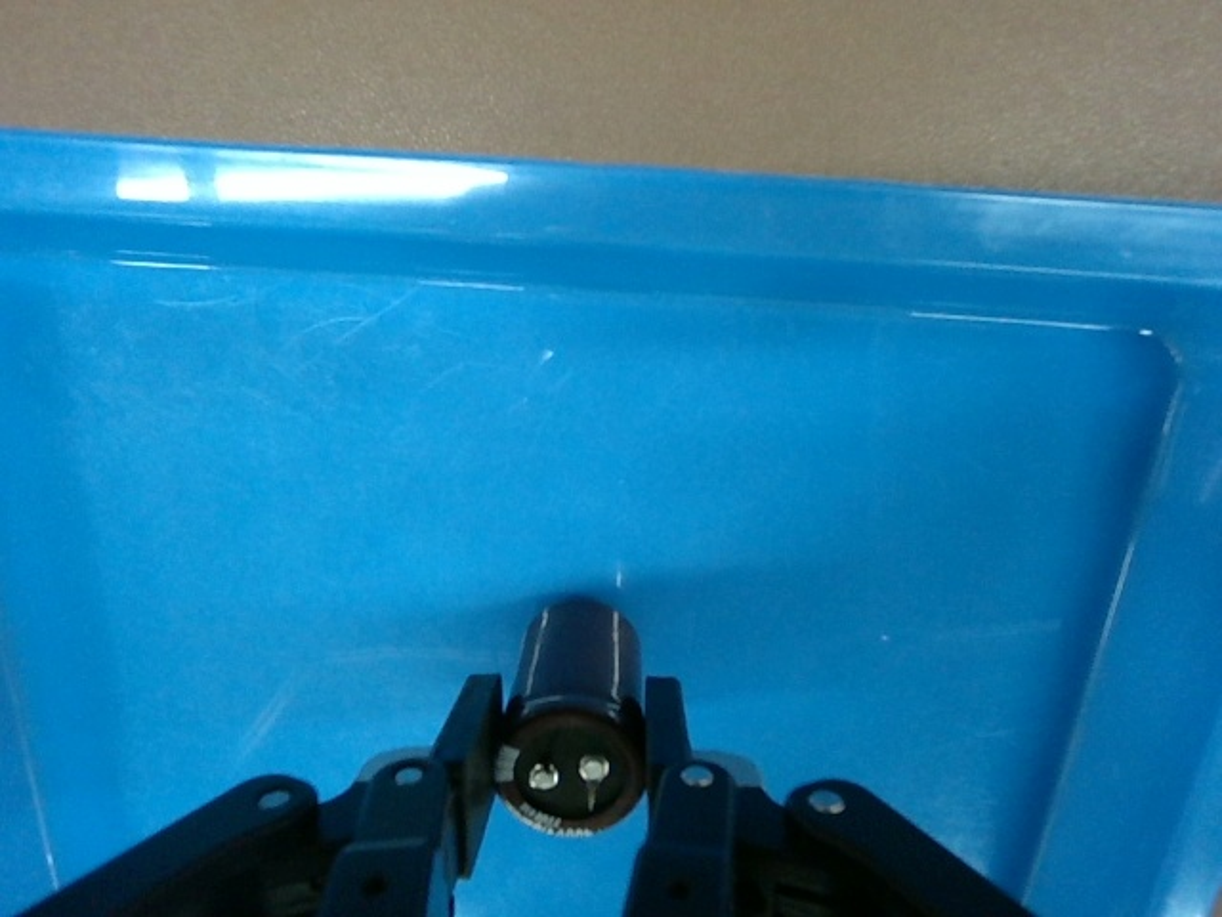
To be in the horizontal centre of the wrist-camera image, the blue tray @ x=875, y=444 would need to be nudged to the left.
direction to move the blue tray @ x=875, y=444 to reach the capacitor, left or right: left
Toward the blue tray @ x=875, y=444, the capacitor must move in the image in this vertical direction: up.
